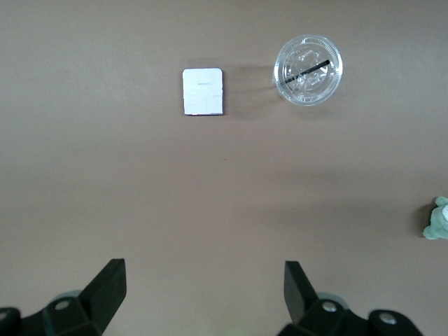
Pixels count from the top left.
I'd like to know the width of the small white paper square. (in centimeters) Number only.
7.3

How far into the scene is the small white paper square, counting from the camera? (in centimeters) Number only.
50.8

